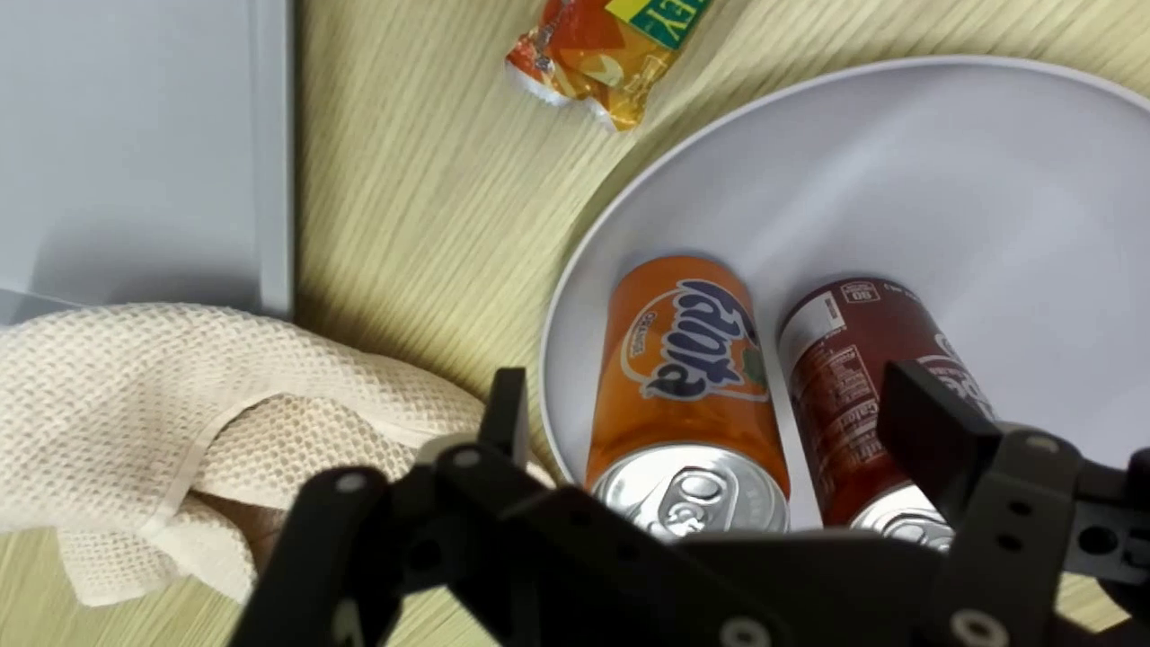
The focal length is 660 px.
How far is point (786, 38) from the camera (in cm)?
21.0
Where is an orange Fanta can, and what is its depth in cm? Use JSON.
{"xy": [687, 359], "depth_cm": 19.2}
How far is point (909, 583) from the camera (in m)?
0.084
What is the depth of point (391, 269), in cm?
27.0
